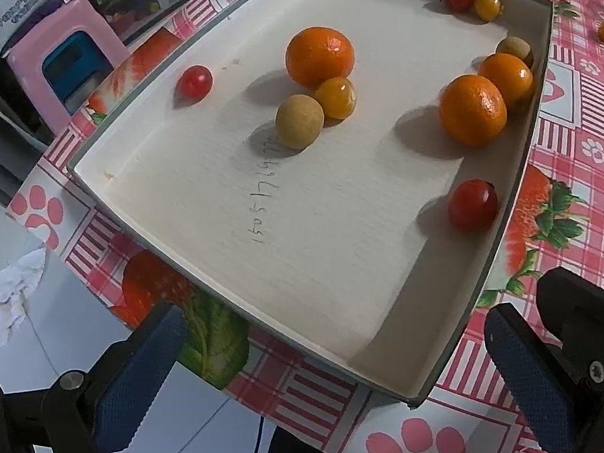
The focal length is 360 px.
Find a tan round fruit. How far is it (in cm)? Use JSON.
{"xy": [298, 121], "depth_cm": 17.8}
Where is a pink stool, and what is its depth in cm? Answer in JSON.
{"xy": [71, 50], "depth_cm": 75.3}
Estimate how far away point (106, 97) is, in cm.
20.0
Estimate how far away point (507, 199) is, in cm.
14.4
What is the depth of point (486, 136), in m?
0.17
